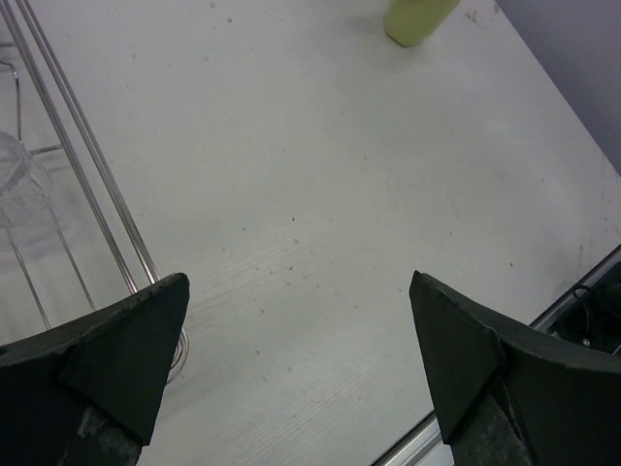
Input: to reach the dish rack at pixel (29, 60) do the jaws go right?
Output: no
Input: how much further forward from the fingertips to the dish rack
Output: 27.4 cm.
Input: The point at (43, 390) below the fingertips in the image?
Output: Yes.
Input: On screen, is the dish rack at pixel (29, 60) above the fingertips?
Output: Yes.
